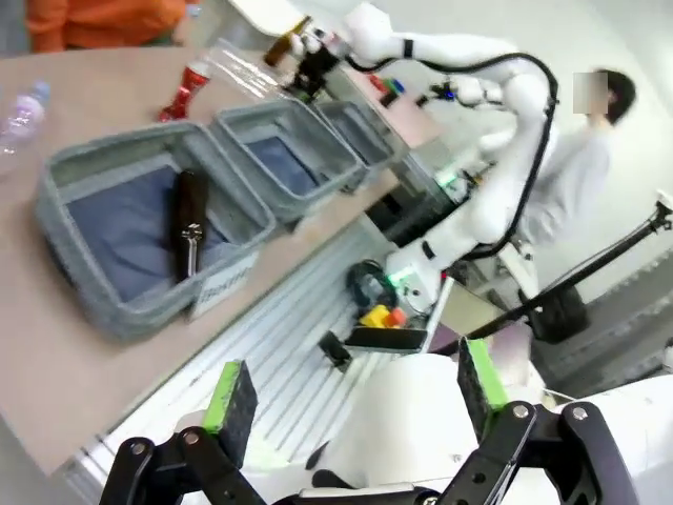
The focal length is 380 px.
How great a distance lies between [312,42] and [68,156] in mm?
776

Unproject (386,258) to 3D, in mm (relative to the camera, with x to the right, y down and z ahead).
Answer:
(151, -1, 1149)

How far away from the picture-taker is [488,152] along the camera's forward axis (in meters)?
1.857

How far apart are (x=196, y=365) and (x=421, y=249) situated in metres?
0.688

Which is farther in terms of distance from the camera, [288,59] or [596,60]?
[596,60]

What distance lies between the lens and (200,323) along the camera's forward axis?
47.3 cm

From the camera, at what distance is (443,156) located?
255.5cm

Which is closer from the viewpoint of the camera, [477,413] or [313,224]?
[477,413]

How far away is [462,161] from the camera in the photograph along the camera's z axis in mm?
1998

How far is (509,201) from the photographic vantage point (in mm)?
854

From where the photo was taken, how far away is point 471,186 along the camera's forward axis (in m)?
2.101

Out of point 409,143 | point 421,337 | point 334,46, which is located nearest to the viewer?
point 421,337

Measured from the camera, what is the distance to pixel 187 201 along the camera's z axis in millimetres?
496

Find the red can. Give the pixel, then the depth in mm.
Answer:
(190, 80), 545 mm

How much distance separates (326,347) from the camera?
0.802 meters

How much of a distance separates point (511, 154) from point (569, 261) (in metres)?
3.064

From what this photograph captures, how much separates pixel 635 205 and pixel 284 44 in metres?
3.436

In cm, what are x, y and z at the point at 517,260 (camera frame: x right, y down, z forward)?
(113.8, 1.1, 221.6)
